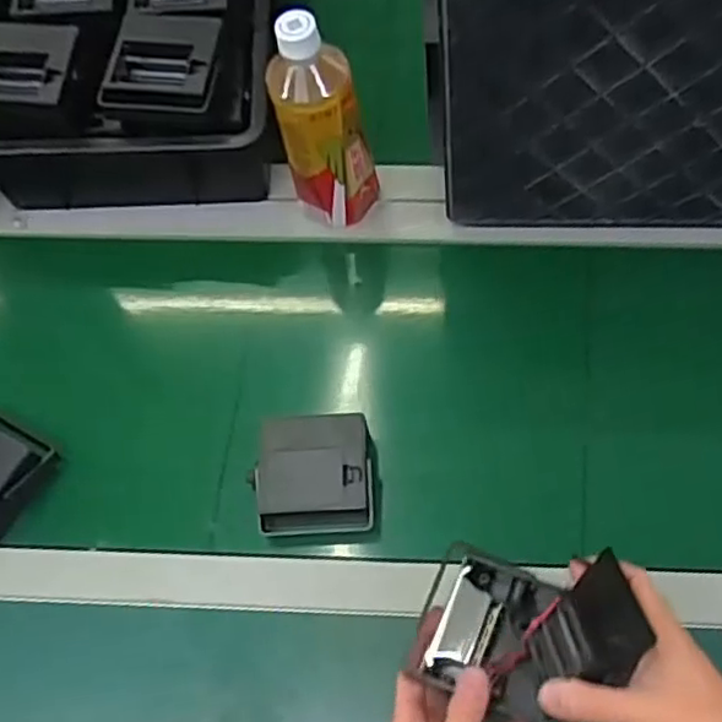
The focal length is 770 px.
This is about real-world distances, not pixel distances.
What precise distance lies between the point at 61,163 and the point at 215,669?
455mm

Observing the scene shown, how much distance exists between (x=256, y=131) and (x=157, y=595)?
39.9 cm

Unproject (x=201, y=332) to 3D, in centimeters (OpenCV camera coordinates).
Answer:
(-18.9, -2.7, 97.8)

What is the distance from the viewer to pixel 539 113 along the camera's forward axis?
60.5 cm

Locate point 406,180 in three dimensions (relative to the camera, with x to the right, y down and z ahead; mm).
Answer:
(48, -167, 777)

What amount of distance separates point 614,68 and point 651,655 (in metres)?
0.398

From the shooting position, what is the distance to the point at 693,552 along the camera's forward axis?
3.314 ft

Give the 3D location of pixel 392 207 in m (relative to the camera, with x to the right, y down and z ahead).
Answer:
(0.035, -0.141, 0.773)

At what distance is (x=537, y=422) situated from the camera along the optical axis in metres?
1.185

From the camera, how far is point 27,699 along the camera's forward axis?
23.28 inches

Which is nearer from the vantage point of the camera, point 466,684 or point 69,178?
point 466,684

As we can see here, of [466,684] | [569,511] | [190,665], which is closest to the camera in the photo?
[466,684]

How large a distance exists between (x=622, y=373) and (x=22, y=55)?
31.18 inches

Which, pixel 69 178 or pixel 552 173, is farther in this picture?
pixel 69 178

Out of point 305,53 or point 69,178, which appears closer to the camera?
point 305,53

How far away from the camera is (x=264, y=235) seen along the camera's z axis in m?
0.799

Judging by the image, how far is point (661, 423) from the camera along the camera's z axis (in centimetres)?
105.2

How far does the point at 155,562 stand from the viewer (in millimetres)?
653

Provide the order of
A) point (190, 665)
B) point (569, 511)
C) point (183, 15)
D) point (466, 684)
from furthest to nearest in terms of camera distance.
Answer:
point (569, 511), point (183, 15), point (190, 665), point (466, 684)

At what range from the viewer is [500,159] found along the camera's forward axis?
0.648m

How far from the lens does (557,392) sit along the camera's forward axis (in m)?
1.153

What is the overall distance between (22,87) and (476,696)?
60.4cm

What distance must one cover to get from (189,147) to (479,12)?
28.5cm
